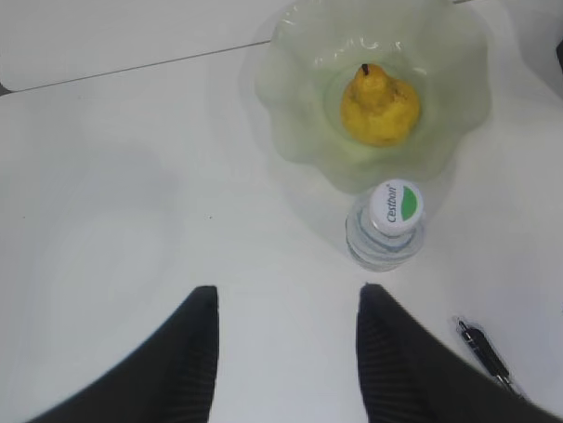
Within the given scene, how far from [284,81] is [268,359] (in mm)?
275

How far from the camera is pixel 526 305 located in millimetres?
420

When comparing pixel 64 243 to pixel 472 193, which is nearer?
pixel 472 193

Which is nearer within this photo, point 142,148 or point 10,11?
point 142,148

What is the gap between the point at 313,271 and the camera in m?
0.45

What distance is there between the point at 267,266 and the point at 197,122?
0.18 m

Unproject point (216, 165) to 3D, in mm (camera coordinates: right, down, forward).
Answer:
(-70, -50, 491)

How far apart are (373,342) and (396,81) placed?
0.36m

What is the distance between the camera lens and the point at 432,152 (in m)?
0.45

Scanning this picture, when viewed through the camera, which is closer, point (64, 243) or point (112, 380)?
point (112, 380)

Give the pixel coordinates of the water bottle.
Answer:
(386, 222)

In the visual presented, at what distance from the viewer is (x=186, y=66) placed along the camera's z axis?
521 mm

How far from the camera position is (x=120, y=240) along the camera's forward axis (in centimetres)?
49.0

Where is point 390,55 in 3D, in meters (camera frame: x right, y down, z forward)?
(0.116, -0.166, 0.483)

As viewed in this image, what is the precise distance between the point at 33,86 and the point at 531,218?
56.4 cm

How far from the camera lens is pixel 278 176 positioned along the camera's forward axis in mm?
478

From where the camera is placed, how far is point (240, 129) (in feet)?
1.63

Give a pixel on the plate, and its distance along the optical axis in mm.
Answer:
[295,129], 454 mm

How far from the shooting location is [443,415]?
0.07m
